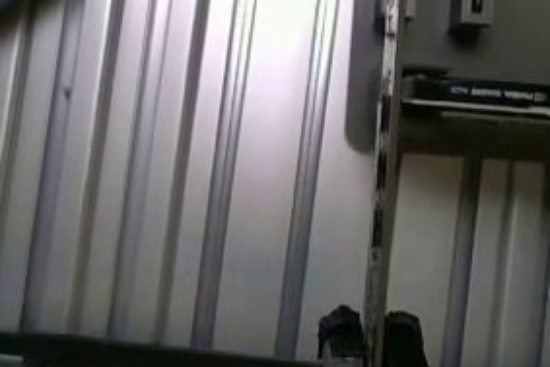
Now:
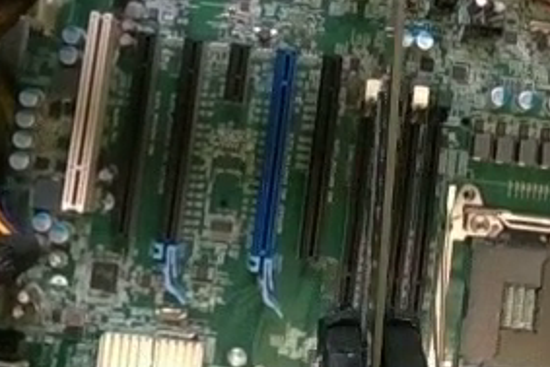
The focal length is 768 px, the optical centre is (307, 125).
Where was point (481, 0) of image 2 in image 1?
out of view
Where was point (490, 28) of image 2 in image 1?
out of view
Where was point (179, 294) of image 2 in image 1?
out of view
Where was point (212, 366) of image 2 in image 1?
out of view
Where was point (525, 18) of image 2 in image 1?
out of view
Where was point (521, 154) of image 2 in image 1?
out of view
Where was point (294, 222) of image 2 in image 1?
out of view
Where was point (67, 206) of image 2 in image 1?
out of view
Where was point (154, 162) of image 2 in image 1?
out of view
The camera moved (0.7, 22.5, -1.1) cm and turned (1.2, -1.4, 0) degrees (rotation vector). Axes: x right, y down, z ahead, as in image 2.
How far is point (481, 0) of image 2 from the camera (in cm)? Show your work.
Match in image 1: out of view, so can't triangulate
Estimated depth ~ 33.5 cm
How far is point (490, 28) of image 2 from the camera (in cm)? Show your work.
Match in image 1: out of view, so can't triangulate
Estimated depth ~ 33.8 cm
